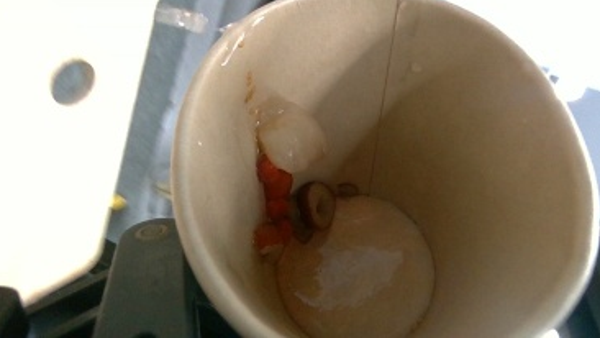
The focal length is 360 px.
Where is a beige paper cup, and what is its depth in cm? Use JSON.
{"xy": [431, 102], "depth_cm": 10.7}
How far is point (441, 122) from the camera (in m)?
0.107
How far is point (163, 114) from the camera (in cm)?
146.8
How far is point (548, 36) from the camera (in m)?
1.536
